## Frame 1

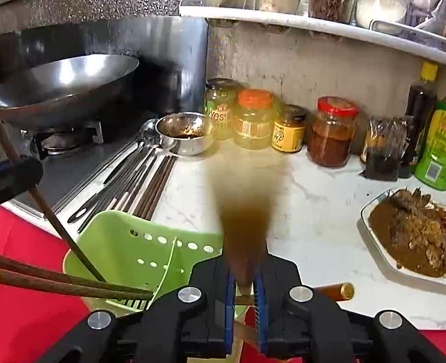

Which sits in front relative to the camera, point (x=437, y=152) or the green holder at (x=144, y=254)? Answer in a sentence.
The green holder at (x=144, y=254) is in front.
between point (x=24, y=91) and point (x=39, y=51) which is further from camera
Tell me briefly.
Probably point (x=39, y=51).
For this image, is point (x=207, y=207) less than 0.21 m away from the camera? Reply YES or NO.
NO
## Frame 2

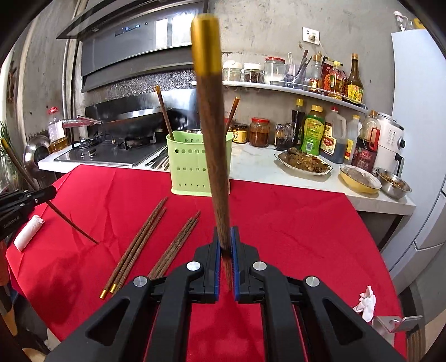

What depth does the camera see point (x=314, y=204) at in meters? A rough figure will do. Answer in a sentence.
Its depth is about 0.38 m.
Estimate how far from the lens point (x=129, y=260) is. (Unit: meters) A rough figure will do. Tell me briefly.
Looks like 0.22 m.
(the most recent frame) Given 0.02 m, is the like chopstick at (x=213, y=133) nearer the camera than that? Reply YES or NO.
NO
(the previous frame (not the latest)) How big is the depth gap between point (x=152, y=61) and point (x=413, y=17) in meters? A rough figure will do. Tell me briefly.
0.30 m more distance.
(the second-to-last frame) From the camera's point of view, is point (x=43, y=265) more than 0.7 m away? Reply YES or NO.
NO
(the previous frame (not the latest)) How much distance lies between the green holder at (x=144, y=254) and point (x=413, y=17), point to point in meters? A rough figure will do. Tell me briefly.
About 0.53 m apart.
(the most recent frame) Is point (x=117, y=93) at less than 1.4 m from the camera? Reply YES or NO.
YES
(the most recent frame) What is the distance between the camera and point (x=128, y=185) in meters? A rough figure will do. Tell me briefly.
0.42 m.
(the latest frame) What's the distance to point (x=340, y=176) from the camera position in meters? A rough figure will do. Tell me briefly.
About 0.56 m.
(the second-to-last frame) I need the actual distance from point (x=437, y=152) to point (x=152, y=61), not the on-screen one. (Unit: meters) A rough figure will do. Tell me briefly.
Roughly 0.69 m.
